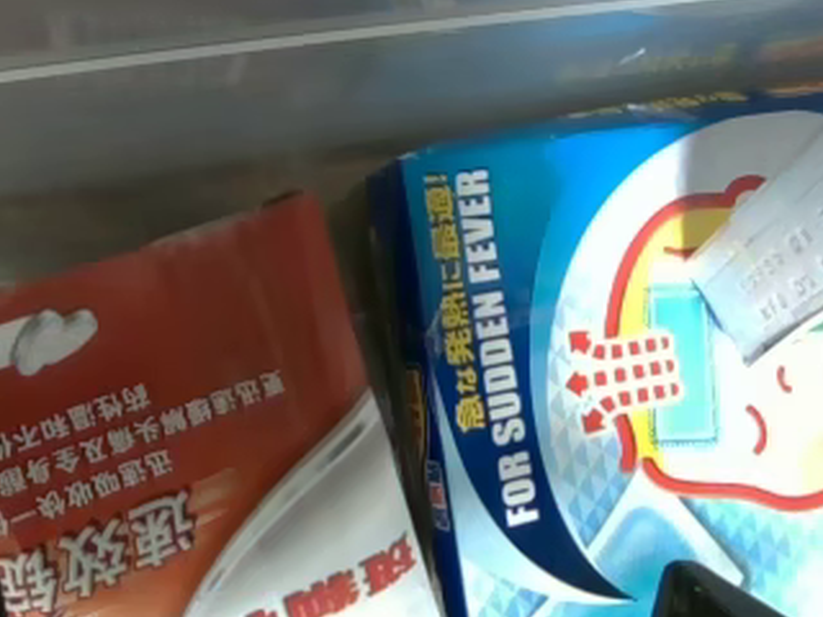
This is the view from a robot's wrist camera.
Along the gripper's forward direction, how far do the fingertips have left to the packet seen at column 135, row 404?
3.0 centimetres

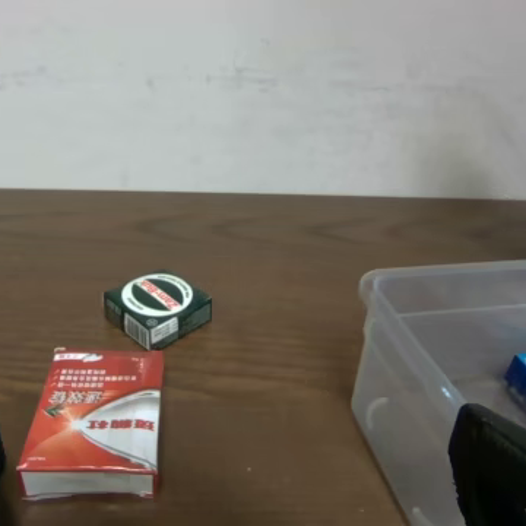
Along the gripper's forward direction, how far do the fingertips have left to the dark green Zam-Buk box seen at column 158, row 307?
24.0 centimetres

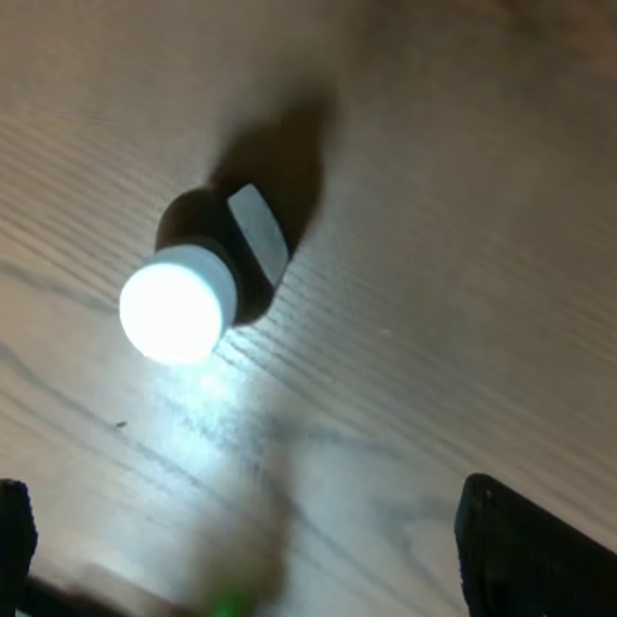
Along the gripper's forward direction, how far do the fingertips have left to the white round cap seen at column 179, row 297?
5.9 centimetres

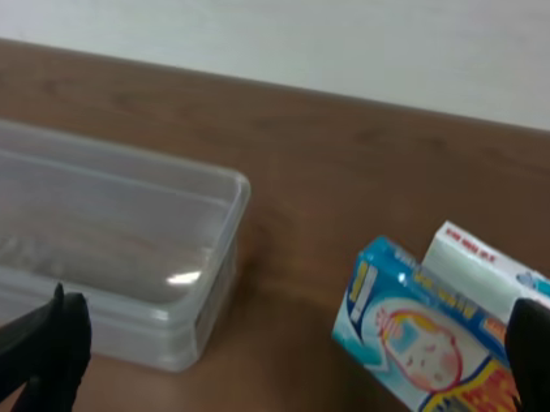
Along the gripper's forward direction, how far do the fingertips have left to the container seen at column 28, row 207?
28.5 centimetres

